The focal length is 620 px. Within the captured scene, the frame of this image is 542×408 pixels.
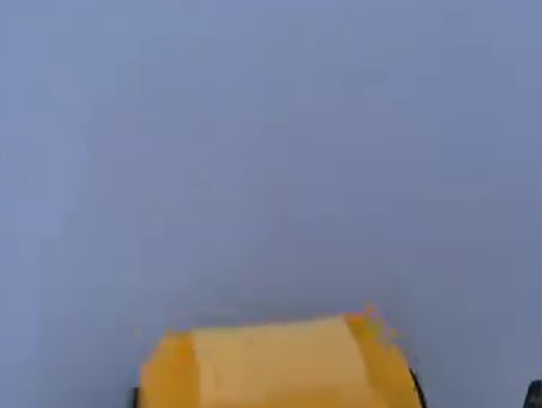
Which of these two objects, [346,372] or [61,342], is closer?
[346,372]

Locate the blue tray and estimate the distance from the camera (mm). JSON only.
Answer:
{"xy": [184, 109], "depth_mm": 162}

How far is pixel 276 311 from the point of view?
0.488 feet

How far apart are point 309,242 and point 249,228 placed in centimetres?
1.5

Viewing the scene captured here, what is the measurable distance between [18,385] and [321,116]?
10.1 cm

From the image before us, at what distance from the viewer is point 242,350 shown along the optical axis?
0.352 feet

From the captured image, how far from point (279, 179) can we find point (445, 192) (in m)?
0.04

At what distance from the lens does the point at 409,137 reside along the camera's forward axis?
0.17 m

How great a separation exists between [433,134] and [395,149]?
11 millimetres

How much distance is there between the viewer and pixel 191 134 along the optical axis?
16.0 cm

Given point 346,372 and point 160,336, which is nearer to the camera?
point 346,372

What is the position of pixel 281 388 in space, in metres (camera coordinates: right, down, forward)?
(0.002, 0.030, 0.101)

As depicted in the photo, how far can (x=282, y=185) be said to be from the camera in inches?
6.22

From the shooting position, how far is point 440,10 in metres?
0.18

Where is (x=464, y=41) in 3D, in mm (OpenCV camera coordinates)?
(53, -45, 174)

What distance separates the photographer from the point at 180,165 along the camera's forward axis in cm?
15.7

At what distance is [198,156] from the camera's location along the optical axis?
0.520 feet
